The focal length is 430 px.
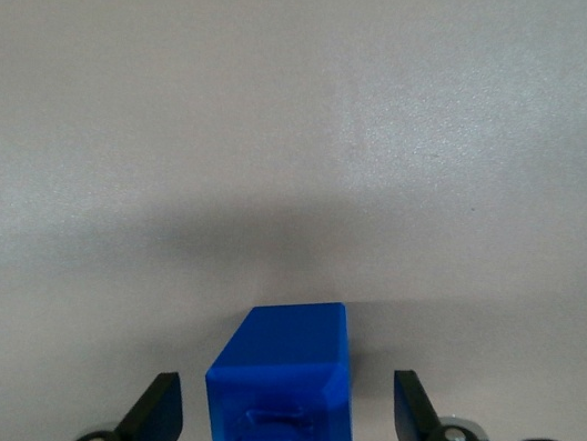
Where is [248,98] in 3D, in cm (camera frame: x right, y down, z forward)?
(-2.0, -5.5, 19.5)

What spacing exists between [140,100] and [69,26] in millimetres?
47

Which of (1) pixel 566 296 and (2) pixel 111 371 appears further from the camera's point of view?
(2) pixel 111 371

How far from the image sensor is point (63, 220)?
211 millimetres

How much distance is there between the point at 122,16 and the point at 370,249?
0.154m

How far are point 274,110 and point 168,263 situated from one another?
88mm

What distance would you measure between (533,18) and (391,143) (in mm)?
80

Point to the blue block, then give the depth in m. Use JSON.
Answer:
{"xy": [284, 399], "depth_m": 0.134}

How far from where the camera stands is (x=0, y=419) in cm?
22.5

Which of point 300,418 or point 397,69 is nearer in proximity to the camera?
point 300,418

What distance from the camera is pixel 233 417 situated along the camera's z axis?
0.445 ft

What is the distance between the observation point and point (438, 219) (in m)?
0.190

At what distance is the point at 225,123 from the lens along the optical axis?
0.197 m

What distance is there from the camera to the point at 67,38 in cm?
20.2

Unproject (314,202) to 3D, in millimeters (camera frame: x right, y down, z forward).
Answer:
(10, -8, 196)

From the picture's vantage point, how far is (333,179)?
0.194 m

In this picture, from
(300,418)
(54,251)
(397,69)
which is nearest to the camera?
(300,418)

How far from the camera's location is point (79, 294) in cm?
21.4
